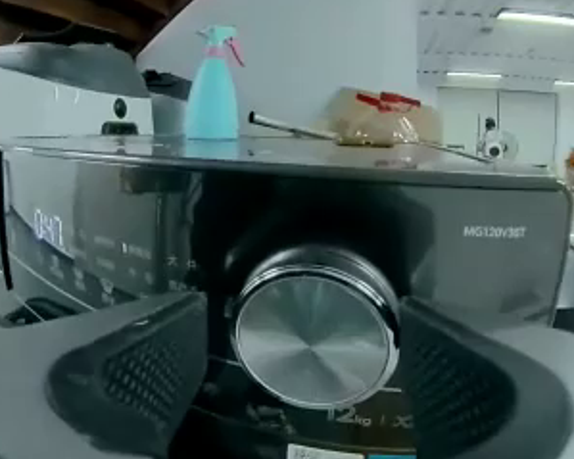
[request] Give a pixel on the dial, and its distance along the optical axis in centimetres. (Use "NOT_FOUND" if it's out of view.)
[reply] (315, 329), 9.4 centimeters
